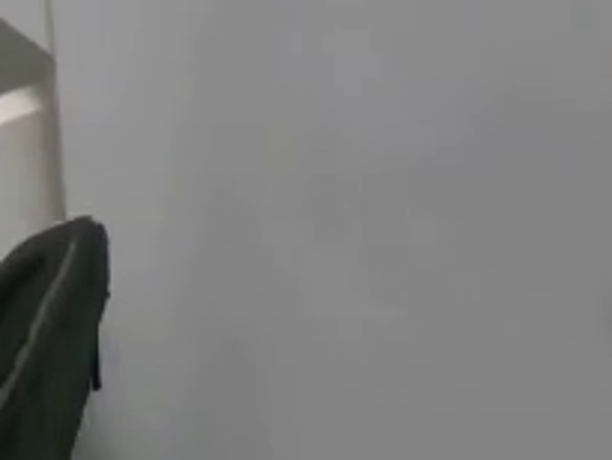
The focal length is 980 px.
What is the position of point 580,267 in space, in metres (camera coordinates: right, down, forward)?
(0.075, 0.010, 0.259)

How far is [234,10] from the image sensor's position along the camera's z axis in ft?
1.020

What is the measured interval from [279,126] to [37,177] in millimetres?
195

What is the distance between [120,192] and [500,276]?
0.189 metres

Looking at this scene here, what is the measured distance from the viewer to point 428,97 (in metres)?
0.270

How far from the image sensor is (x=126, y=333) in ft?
1.548

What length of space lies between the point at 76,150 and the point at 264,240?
0.365 ft

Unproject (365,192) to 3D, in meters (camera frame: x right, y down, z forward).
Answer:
(0.019, -0.011, 0.306)

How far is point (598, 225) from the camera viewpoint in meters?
0.248

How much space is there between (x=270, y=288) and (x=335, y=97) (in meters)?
0.097

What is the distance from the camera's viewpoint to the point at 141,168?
0.393m

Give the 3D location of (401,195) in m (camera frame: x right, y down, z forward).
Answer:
(0.029, -0.010, 0.296)

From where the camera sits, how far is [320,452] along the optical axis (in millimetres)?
393

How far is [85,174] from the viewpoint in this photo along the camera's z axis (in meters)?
0.429

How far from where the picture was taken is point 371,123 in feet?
0.953

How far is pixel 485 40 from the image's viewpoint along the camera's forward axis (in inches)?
9.73

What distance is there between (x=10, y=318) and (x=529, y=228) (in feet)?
0.607
